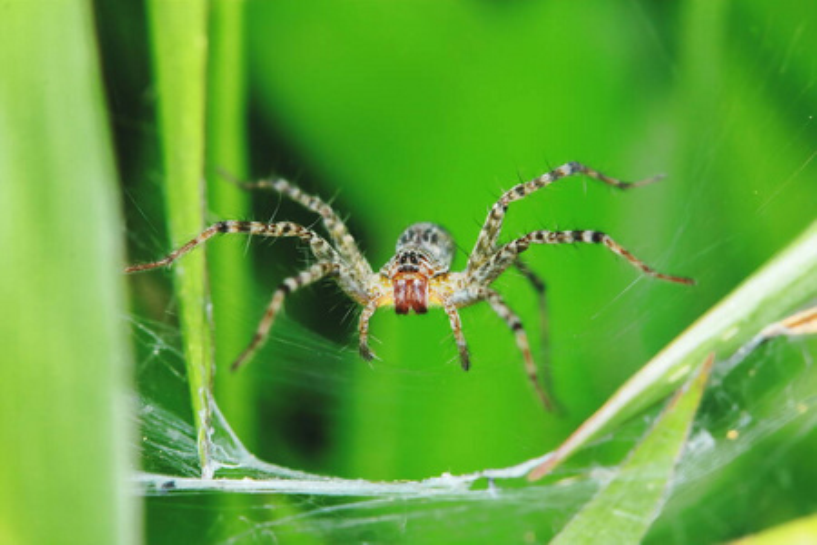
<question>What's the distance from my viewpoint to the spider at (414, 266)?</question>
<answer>Roughly 6.3 centimetres.</answer>
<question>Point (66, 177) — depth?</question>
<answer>Roughly 4.3 centimetres.</answer>
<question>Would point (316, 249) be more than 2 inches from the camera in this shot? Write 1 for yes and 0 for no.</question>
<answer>1</answer>
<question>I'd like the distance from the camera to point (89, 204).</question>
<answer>Roughly 4.3 centimetres.</answer>
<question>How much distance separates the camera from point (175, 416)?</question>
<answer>Roughly 5.3 centimetres.</answer>
